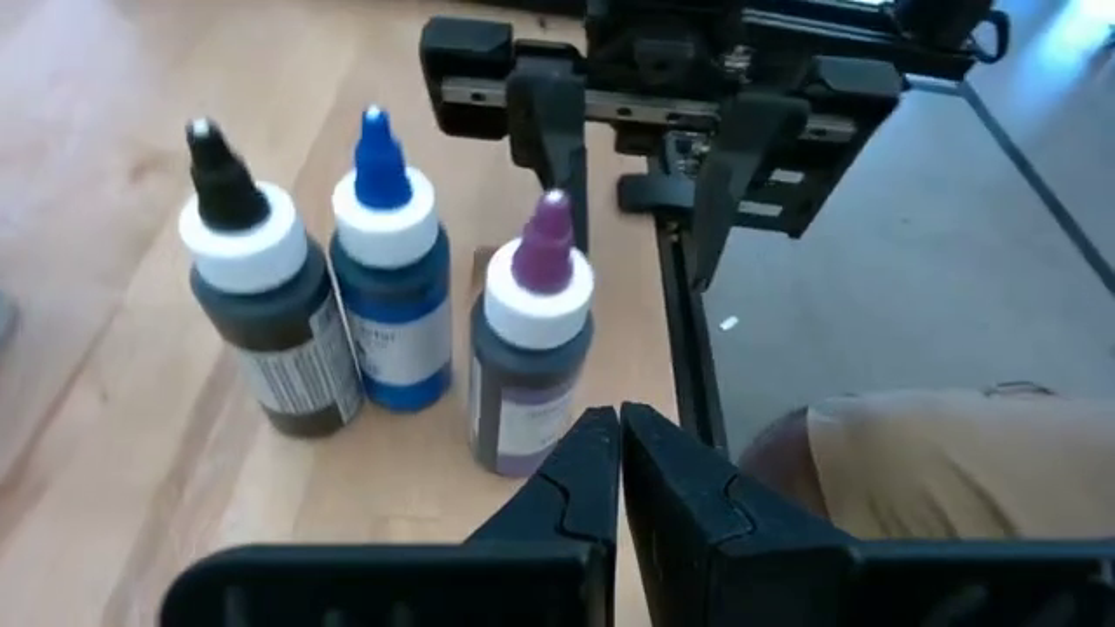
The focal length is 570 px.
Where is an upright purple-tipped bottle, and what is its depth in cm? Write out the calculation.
Pixel: (527, 335)
Edge pixels: (470, 331), (590, 335)
Size in the image = sqrt((590 - 470)^2 + (335 - 331)^2) = 120 px
True size: about 3.2 cm
Depth = focal length * true size / size in the image = 570 * 3.2 / 120 = 15.2 cm
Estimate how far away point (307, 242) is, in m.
0.149
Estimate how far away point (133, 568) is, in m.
0.170
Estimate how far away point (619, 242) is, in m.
0.283
